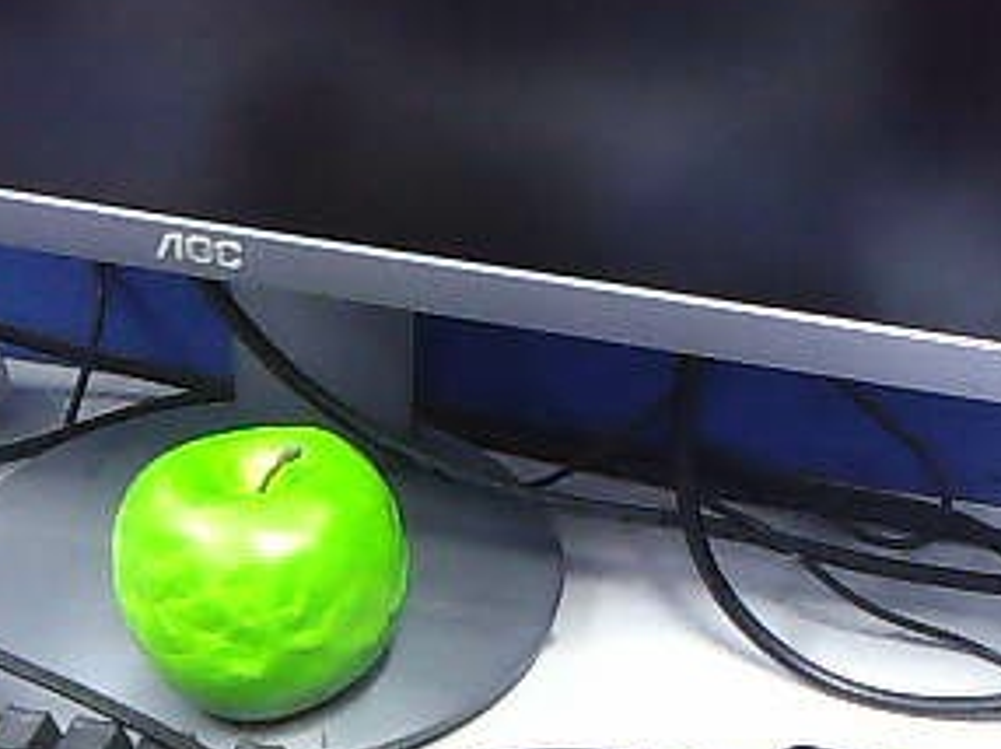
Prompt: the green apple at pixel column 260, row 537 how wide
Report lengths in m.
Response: Approx. 0.075 m

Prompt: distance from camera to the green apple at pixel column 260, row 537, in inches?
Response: Approx. 16.3 in

